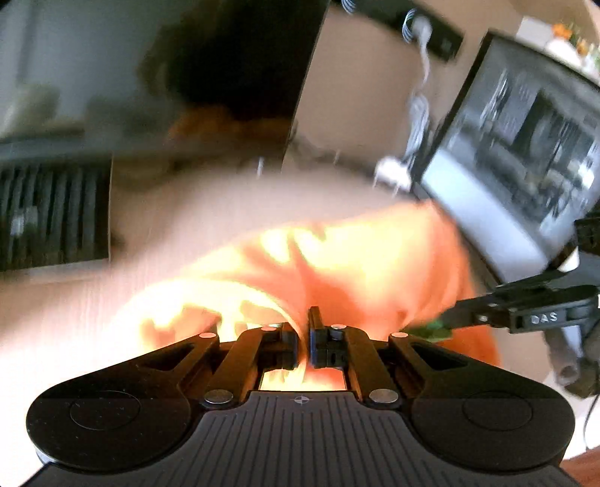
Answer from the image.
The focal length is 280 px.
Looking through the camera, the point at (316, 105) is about 0.46 m away.
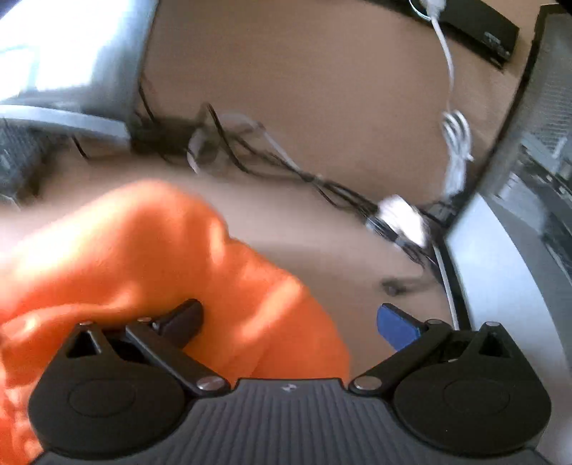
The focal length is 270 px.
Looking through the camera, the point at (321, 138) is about 0.34 m away.
